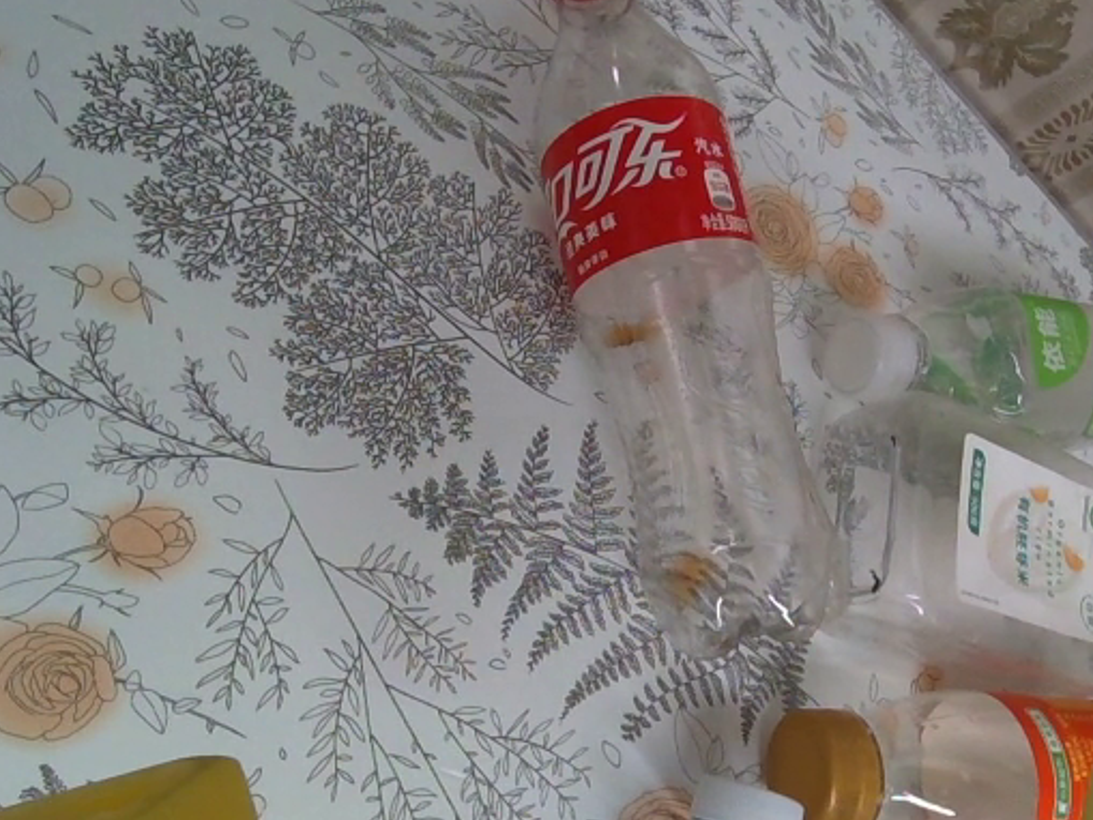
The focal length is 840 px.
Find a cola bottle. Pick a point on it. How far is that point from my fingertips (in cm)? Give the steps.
Where the fingertips would meet: pixel (667, 792), depth ~ 9.4 cm
Cola bottle: pixel (666, 271), depth ~ 24.2 cm
Ahead = object depth - fingertip depth = 24.2 - 9.4 = 14.8 cm
Right of the fingertips ~ 0.3 cm
Down from the fingertips ~ -9.6 cm
Straight-line distance = sqrt(ahead**2 + right**2 + down**2) = sqrt(14.8**2 + 0.3**2 + (-9.6)**2) = 17.6 cm
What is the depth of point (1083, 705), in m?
0.30
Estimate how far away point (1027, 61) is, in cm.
42.9
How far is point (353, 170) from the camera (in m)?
0.26
